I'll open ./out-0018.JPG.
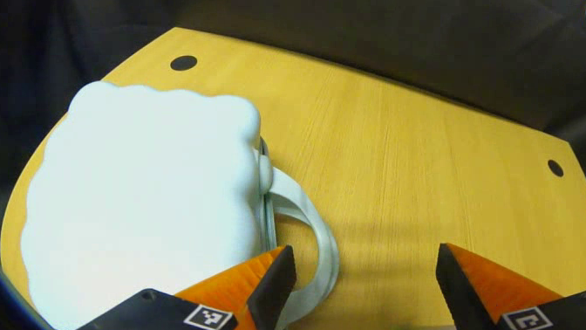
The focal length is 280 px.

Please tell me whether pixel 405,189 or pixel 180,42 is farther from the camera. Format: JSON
{"estimate": "pixel 180,42"}
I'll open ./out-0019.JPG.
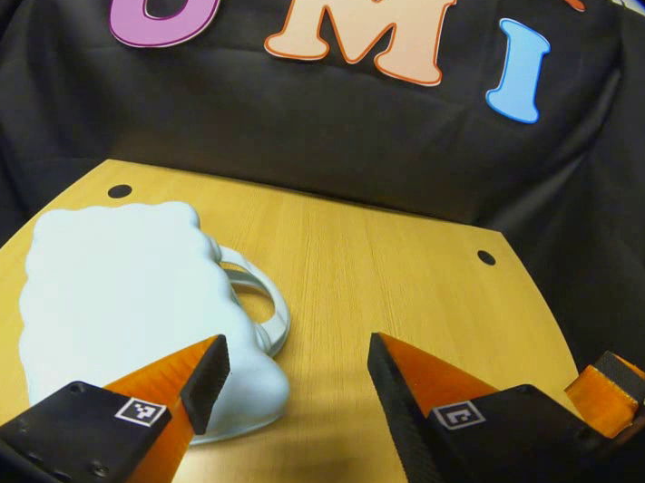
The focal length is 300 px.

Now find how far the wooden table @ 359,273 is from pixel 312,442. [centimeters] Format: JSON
{"estimate_cm": 31.3}
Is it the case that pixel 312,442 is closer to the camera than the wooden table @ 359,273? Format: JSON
{"estimate": true}
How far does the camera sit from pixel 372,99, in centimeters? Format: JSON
{"estimate_cm": 46.5}
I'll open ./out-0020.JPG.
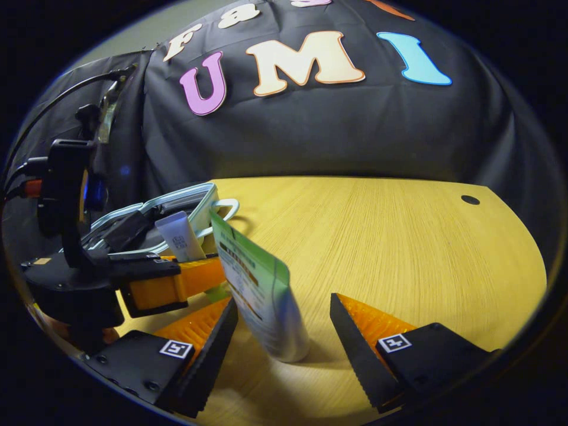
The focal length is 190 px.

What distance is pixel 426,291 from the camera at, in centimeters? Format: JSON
{"estimate_cm": 14.8}
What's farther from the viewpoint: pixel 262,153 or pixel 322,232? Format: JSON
{"estimate": "pixel 262,153"}
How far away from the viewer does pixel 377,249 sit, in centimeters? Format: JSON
{"estimate_cm": 23.9}
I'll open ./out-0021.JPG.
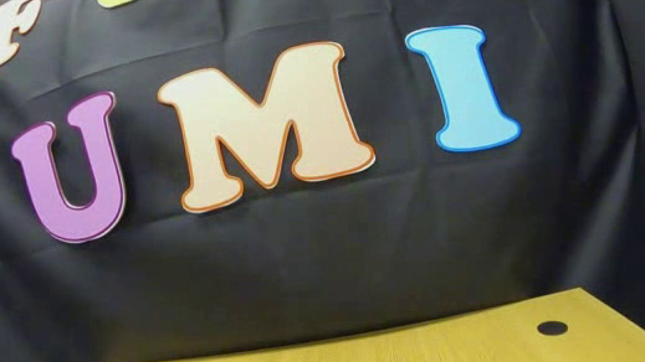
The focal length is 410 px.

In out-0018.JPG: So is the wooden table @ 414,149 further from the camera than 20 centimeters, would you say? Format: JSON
{"estimate": true}
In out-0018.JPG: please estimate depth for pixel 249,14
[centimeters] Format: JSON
{"estimate_cm": 49.7}
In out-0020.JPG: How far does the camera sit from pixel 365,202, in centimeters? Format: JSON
{"estimate_cm": 38.6}
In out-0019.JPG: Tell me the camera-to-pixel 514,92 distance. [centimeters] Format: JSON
{"estimate_cm": 41.2}
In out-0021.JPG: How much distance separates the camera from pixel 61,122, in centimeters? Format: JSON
{"estimate_cm": 74.5}
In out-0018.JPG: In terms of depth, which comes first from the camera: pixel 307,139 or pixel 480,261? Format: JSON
{"estimate": "pixel 480,261"}
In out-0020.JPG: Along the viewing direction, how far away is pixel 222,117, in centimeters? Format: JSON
{"estimate_cm": 63.3}
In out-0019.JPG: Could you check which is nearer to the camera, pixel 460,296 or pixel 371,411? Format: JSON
{"estimate": "pixel 371,411"}
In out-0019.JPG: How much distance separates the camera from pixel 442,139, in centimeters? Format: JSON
{"estimate_cm": 52.0}
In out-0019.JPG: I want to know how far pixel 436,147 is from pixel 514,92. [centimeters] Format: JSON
{"estimate_cm": 22.7}
